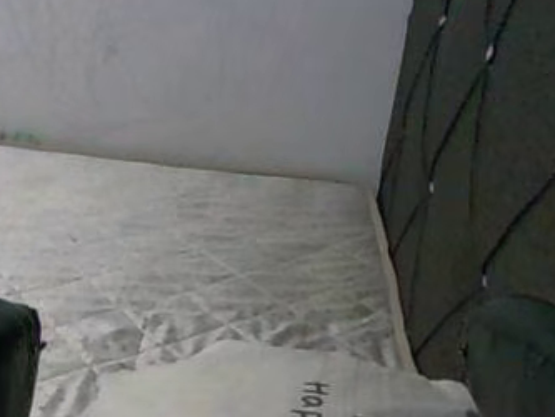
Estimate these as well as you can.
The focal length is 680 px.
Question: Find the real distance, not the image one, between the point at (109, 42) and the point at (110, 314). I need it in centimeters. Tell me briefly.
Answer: 62.0 centimeters or so.

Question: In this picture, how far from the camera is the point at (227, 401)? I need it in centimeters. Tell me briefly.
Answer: About 44.9 centimeters.

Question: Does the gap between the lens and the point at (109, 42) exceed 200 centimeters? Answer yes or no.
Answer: no

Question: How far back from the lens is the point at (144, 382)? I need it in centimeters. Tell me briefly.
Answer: Close to 52.0 centimeters.

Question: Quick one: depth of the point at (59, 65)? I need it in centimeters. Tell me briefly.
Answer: Looks like 125.5 centimeters.

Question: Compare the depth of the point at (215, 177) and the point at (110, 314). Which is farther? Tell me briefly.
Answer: The point at (215, 177).

